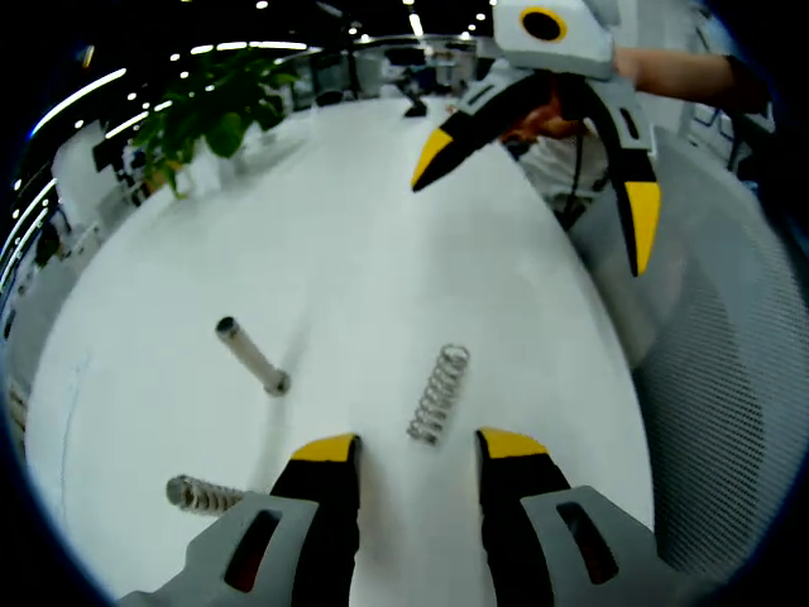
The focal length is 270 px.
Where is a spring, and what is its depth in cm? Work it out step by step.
Position in the image: (439, 395)
Edge pixels: (426, 387), (454, 399)
Apparent span = sqrt((454 - 426)^2 + (399 - 387)^2) = 30 px
Physical span ≈ 1.6 cm
Distance from the camera = focal length * physical span / apparent span = 270 * 1.6 / 30 = 14.4 cm
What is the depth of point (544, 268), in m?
0.195
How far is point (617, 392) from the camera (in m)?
0.124
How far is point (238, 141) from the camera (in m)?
0.320
